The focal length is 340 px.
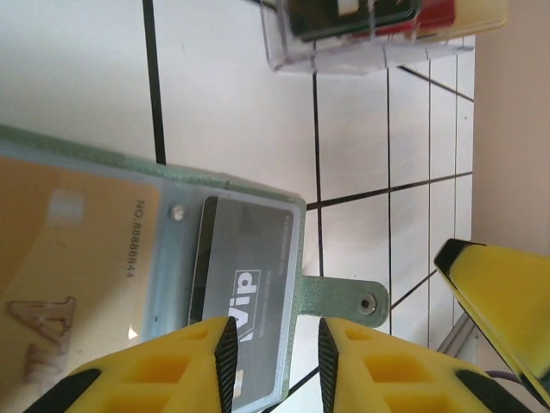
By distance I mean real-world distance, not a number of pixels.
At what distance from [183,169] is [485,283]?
0.371 feet

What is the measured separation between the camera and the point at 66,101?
0.100m

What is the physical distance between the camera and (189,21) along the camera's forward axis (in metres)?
0.131

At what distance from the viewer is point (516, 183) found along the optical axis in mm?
495

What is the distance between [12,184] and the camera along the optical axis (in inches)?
3.31

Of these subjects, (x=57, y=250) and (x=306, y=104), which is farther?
(x=306, y=104)

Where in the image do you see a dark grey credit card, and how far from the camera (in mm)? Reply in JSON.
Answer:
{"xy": [244, 267], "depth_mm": 143}

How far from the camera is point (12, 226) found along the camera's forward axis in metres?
0.084

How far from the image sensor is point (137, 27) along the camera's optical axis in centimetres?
11.6

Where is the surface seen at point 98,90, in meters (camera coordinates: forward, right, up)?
(0.107, -0.056, 0.037)

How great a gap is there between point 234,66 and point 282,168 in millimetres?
54

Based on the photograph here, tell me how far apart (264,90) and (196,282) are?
0.094 m

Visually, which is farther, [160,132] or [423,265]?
[423,265]

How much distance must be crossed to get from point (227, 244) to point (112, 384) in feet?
0.259

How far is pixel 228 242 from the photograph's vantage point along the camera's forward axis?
13.6 centimetres

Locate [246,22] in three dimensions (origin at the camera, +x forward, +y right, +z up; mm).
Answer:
(153, -13, 82)

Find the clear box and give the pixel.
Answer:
[360,38]

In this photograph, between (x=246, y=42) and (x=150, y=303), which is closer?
(x=150, y=303)

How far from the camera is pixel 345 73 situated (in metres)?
0.215
